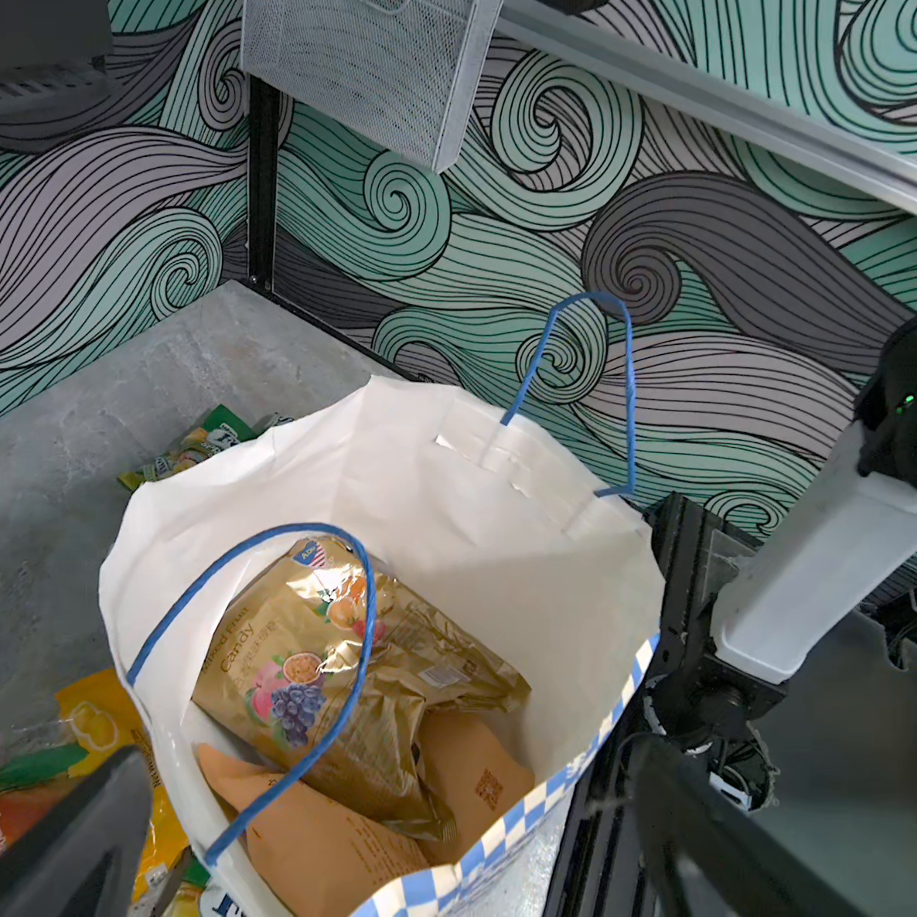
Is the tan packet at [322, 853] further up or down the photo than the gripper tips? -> down
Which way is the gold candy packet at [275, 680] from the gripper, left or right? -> left
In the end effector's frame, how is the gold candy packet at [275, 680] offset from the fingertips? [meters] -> left by 0.087 meters, then down by 0.235 meters, then forward by 0.235 meters
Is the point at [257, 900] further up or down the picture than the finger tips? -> down
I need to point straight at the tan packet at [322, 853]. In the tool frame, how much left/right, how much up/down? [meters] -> left by 0.040 meters, then down by 0.254 meters
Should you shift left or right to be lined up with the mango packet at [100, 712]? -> left
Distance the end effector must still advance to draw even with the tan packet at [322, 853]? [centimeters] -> 12.5 centimeters
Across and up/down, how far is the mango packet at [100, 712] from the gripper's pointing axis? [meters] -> left by 0.202 meters, then down by 0.221 meters
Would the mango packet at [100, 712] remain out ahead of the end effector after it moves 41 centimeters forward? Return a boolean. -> false
